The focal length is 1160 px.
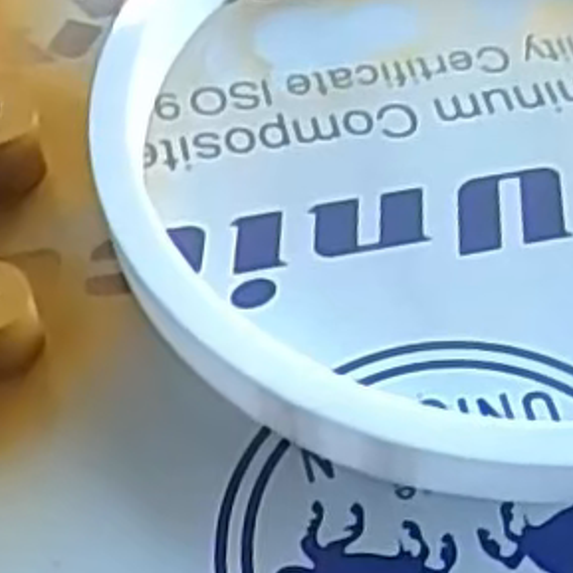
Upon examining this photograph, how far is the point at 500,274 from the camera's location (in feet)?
2.250

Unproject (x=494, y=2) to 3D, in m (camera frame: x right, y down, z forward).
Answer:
(0.147, -0.198, 0.832)

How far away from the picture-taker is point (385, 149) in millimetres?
745

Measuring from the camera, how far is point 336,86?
77.6 centimetres

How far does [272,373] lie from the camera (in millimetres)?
604

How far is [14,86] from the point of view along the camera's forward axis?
0.753 meters

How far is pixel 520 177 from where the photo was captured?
0.726m

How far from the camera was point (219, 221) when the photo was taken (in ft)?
2.327

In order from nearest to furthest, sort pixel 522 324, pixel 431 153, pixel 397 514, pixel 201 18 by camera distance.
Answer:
pixel 397 514 < pixel 522 324 < pixel 431 153 < pixel 201 18

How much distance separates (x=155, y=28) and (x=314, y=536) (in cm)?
39.1

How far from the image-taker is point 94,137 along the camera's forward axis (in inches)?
28.89

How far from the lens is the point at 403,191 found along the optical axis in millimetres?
718

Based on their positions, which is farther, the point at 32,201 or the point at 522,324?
the point at 32,201

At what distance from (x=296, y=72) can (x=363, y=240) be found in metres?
0.144

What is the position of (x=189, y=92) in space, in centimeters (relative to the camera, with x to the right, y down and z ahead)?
(-6.1, -12.3, 77.5)

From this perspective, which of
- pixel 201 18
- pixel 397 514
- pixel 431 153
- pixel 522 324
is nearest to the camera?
pixel 397 514

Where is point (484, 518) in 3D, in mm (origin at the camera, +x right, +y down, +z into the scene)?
(100, 117, 578)

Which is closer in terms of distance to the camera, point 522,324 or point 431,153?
point 522,324

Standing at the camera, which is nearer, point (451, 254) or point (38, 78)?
point (451, 254)

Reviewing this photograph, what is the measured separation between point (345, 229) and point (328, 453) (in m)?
0.160

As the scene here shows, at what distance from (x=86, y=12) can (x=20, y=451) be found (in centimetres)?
32.3

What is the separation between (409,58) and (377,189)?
0.115 m

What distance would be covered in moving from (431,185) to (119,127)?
0.195 meters
